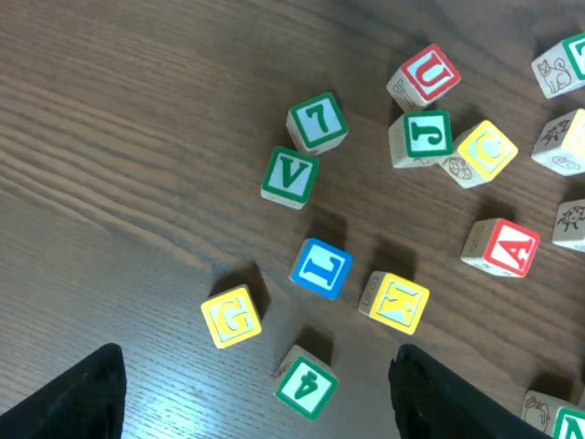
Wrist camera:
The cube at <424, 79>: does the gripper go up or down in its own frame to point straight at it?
up
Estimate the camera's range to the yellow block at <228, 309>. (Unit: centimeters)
24.9
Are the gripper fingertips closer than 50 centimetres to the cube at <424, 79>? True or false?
true
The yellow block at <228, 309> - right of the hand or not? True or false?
false
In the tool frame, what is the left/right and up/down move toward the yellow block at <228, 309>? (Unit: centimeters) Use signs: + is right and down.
(-1.5, 8.4)
